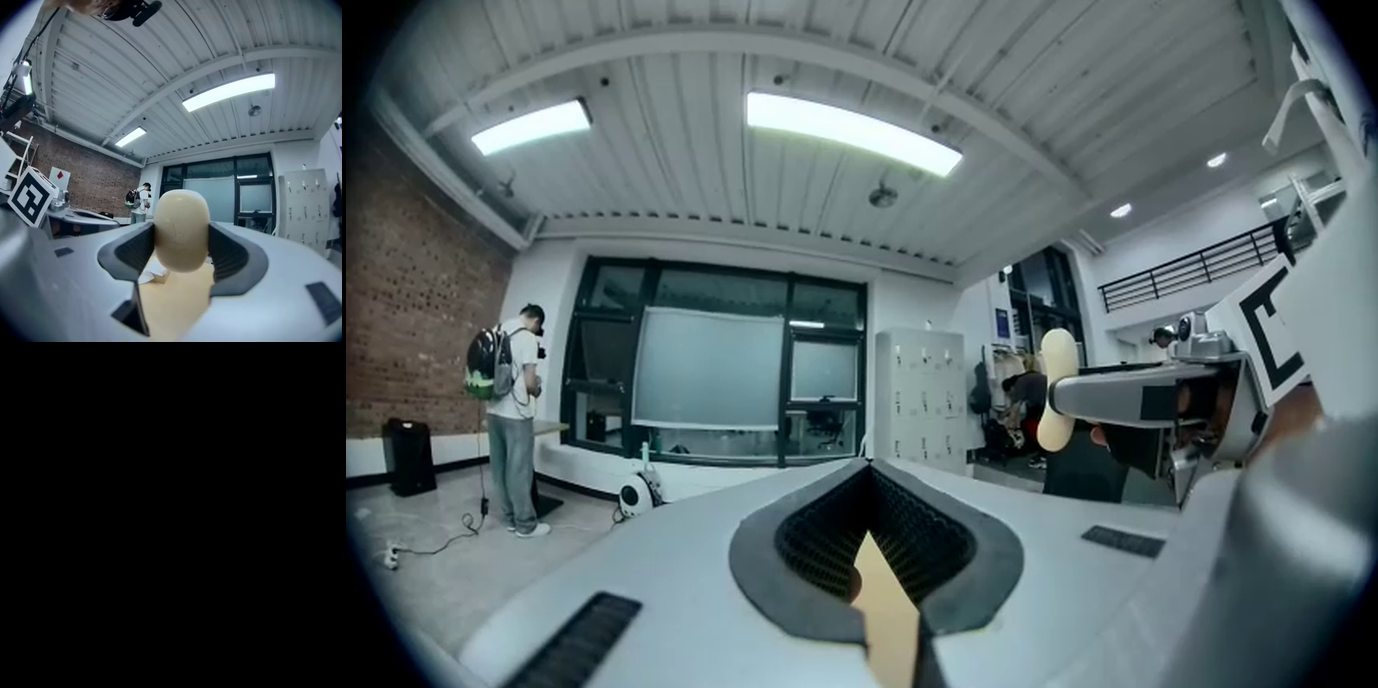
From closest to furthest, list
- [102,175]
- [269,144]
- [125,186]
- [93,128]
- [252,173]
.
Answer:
[269,144] < [252,173] < [93,128] < [102,175] < [125,186]

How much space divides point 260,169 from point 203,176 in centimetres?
158.4

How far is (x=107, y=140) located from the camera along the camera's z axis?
263.0 cm

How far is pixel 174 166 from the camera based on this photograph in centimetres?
369.3

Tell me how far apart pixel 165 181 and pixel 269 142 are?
3374mm

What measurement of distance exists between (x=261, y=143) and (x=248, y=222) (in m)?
1.87

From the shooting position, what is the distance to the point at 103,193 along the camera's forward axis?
308.6cm

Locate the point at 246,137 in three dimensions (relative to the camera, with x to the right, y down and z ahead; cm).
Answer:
(178.9, -80.9, 195.5)

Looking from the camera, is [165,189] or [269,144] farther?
[165,189]

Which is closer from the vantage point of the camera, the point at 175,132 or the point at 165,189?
the point at 175,132

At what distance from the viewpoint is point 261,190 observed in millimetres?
1766

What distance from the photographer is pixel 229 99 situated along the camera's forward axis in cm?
124.7

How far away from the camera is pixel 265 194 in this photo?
169.3 centimetres

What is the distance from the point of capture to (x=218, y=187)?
2474 mm

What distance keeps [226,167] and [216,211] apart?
120.1cm

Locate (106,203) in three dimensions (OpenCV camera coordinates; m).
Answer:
(-2.229, 1.090, 3.106)

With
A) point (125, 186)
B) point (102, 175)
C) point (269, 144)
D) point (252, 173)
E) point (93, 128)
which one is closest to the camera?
point (269, 144)

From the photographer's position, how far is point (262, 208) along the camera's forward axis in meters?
1.64

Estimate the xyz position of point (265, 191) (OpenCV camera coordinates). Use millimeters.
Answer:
(2133, 463, 1713)

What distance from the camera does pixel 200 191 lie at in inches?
108.82

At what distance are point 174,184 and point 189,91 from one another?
8.883 feet

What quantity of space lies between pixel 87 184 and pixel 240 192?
4.36 meters
